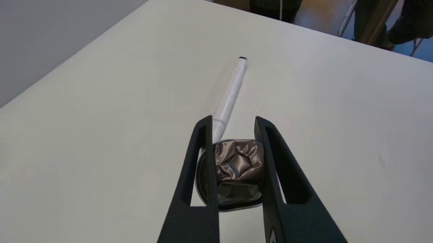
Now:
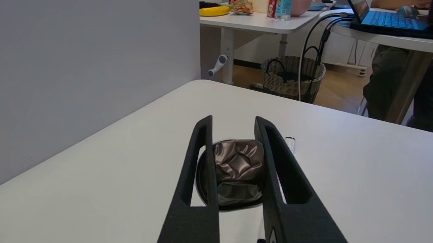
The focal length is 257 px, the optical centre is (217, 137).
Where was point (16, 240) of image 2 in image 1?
[18, 156]
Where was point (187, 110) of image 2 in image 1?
[151, 29]
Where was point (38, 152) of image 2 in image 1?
[14, 82]
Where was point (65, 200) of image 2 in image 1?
[49, 124]
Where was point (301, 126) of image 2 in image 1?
[258, 44]
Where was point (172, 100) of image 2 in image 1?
[136, 17]
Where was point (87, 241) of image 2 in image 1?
[74, 154]
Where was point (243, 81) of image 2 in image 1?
out of view
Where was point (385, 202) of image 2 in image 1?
[311, 114]
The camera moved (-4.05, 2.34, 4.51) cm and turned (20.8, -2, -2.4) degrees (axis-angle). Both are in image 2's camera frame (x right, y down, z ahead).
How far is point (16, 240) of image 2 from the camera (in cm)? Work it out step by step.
Match in image 1: (18, 156)
Lens distortion: small
With the camera's turn undone = (18, 156) rotated by (-20.8, 2, 2.4) degrees = (12, 246)
Parallax in y = 246 - 240 = 6 px, too small to triangulate
Estimated depth: about 21.2 cm
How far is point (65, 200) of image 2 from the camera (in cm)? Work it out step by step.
Match in image 1: (49, 124)
Lens distortion: small
With the camera's turn undone = (49, 124) rotated by (-20.8, 2, 2.4) degrees = (53, 212)
Parallax in x = 53 - 65 = -12 px
Pixels from centre = 53 - 217 = -164 px
Depth = (focal length * move right - pixels from centre * move ahead) / parallax = (257 * (-4.05) - (-164) * 4.51) / (-12) = (-1040.85 - (-739.64)) / (-12) = -301.21 / (-12) = 25.1 cm
